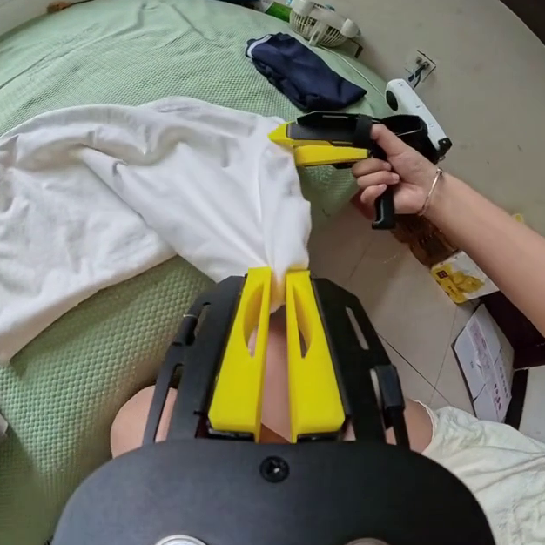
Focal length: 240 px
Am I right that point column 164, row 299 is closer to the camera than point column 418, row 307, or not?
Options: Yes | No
Yes
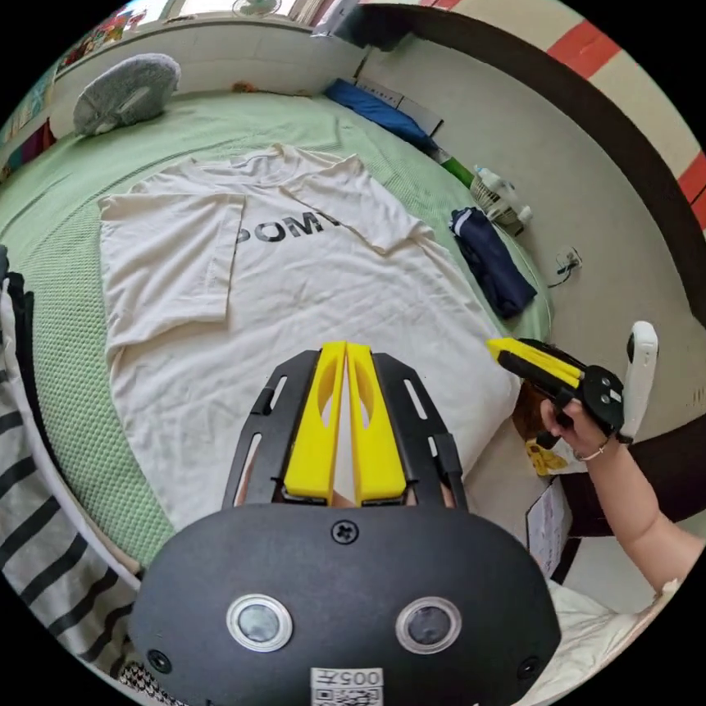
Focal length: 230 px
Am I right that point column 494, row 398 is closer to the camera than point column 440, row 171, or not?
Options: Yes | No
Yes
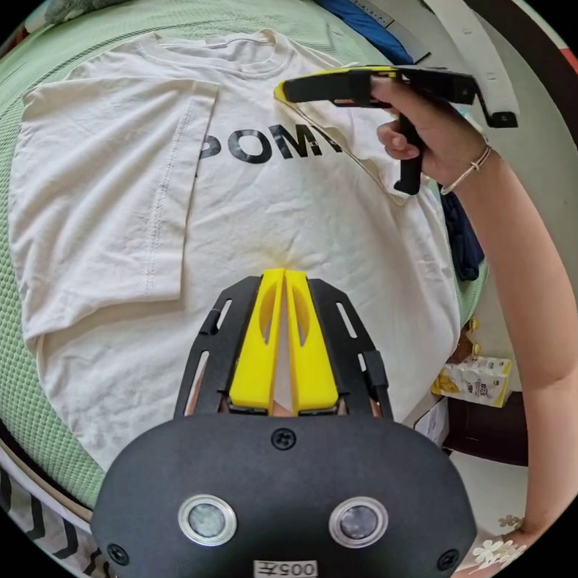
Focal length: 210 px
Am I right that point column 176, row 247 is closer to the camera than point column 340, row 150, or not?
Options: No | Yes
Yes
